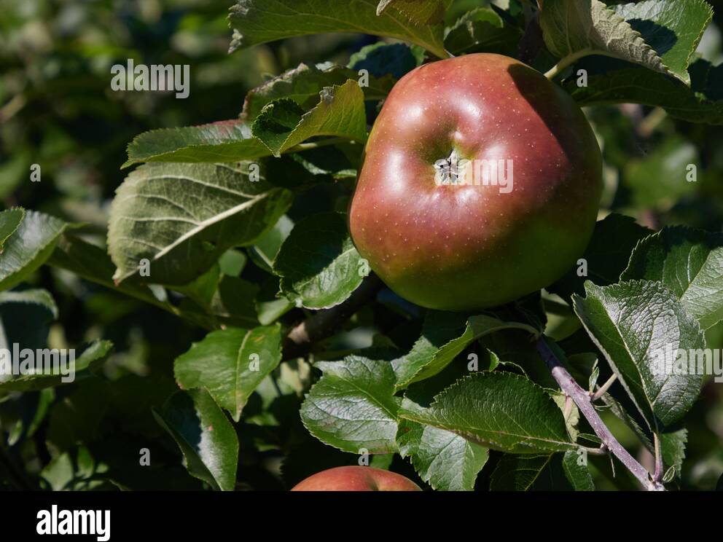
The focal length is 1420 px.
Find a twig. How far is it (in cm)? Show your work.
Location: (593, 416)
Opposite edges: (536, 342), (652, 489)
Size in the image = √((652 − 536)² + (489 − 342)²) = 187 px
True size ≈ 5.7 cm
Distance from the camera = focal length × true size / size in the image = 1420 × 5.7 / 187 = 43.3 cm
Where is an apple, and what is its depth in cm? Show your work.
Location: (476, 183)
Opposite edges: (401, 295), (546, 79)
Size in the image = √((546 − 401)² + (295 − 79)²) = 260 px
True size ≈ 8.1 cm
Distance from the camera = focal length × true size / size in the image = 1420 × 8.1 / 260 = 44.2 cm
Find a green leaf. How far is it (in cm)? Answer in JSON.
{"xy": [695, 101], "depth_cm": 47.1}
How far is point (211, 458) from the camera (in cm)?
46.8
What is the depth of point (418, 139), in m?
0.447
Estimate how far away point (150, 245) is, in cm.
49.8
